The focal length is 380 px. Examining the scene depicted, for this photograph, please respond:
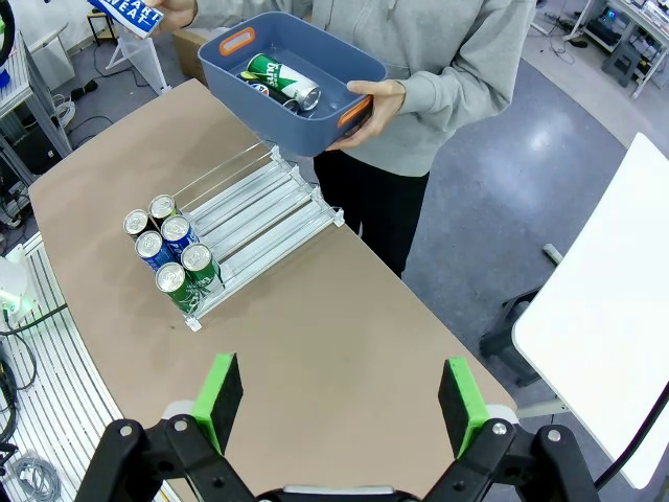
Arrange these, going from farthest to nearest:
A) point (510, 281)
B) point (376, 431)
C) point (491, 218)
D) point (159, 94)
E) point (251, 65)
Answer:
point (159, 94) → point (491, 218) → point (510, 281) → point (376, 431) → point (251, 65)

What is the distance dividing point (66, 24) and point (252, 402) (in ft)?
10.37

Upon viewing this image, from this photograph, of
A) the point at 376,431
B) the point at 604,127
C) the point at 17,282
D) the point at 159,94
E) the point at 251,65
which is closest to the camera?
the point at 251,65

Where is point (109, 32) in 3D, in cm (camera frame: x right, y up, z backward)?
(-193.0, 196.2, -238.8)

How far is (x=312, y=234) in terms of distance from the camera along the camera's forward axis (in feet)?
2.53

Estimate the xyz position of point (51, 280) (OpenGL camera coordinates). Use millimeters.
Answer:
(-770, -54, -822)

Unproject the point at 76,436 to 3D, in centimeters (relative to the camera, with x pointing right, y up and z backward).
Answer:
(-61.1, -41.8, -67.5)

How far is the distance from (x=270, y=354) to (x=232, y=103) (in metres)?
0.45

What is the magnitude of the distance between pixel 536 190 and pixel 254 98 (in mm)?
2022

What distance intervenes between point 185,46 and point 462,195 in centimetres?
189.9

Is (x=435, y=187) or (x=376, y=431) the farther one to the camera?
(x=435, y=187)

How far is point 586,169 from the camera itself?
214.4cm

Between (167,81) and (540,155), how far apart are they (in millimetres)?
2560

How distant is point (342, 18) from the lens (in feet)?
1.96

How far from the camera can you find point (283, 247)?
2.477ft

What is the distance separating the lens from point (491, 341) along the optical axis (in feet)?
5.05

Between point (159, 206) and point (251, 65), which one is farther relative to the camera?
point (159, 206)

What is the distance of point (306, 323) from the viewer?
2.296 ft

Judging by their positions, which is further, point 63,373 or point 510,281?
point 510,281

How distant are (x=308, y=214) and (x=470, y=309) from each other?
119.0 cm

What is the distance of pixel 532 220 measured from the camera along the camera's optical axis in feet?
6.31

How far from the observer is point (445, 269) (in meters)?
1.76

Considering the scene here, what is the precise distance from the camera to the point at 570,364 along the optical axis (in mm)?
688
